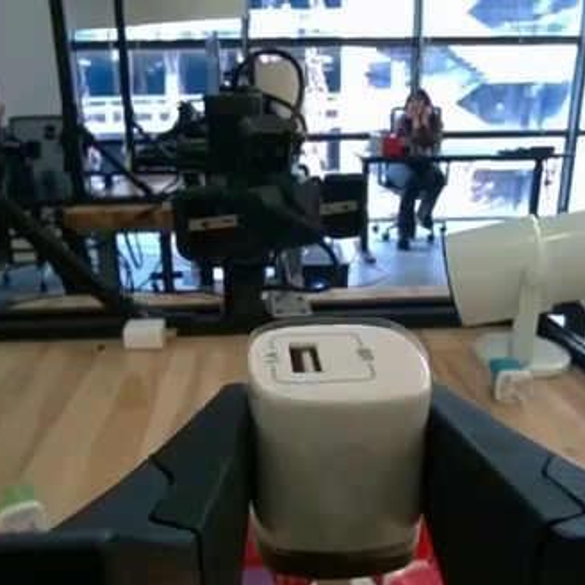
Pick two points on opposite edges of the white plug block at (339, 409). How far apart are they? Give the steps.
Real size ~ 4.2 cm
Endpoints: (339, 325), (339, 562)
Apparent size = 562 - 325 = 237 px
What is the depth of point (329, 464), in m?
0.091
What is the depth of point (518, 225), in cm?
59.1
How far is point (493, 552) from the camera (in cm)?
7.1
